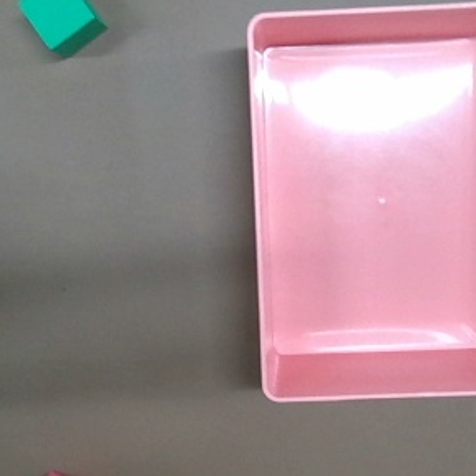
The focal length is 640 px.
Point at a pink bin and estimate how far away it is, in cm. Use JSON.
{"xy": [403, 120], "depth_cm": 60.5}
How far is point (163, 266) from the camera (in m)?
0.644
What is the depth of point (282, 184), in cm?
62.3
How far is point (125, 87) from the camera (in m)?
0.610
